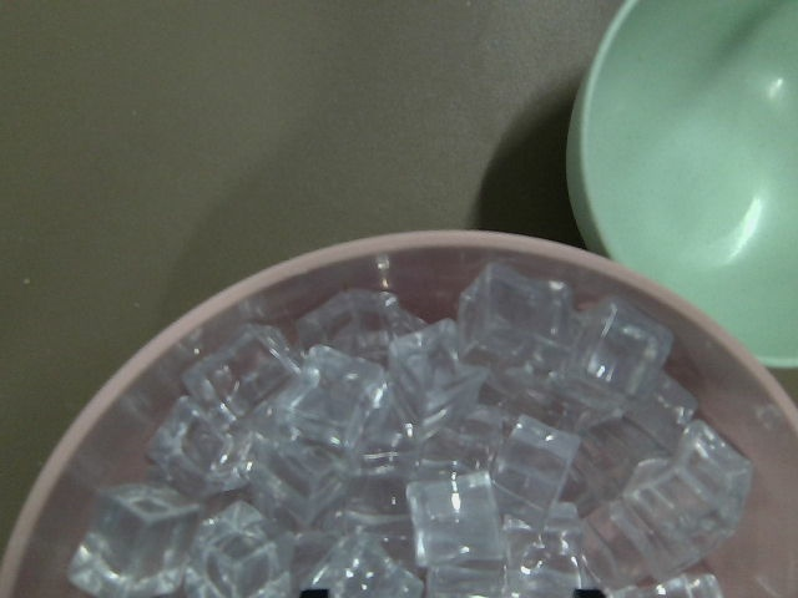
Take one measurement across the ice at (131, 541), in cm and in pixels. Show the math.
True span ≈ 2.6 cm
Edges: (88, 529), (186, 558)
Span in pixels = √((186 − 88)² + (558 − 529)²) = 102 px
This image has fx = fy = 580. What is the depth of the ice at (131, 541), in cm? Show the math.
Depth = focal length × true span ÷ span in pixels = 580 × 2.6 ÷ 102 = 14.8 cm
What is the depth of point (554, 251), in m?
0.136
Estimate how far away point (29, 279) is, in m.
0.211
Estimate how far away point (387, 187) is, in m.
0.221
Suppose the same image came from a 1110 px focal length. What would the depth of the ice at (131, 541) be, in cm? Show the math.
Depth = focal length × true span ÷ span in pixels = 1110 × 2.6 ÷ 102 = 28.3 cm
